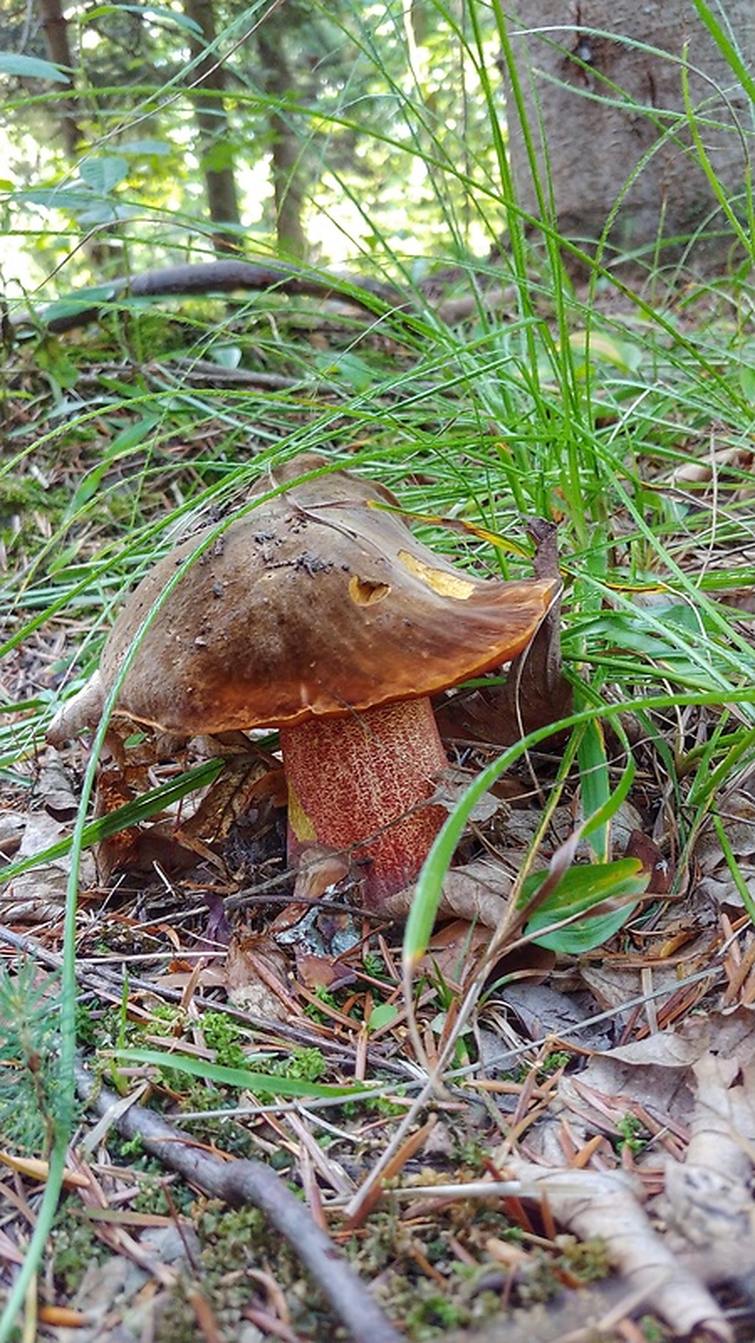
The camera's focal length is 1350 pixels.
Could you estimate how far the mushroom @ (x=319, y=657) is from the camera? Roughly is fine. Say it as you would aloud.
Thirty-six centimetres

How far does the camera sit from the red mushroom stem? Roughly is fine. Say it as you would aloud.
Thirty-nine centimetres

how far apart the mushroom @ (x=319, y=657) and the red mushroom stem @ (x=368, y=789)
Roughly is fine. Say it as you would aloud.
Six centimetres

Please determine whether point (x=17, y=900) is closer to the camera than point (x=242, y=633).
Nope

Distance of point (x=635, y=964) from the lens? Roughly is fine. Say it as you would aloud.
Thirty-six centimetres

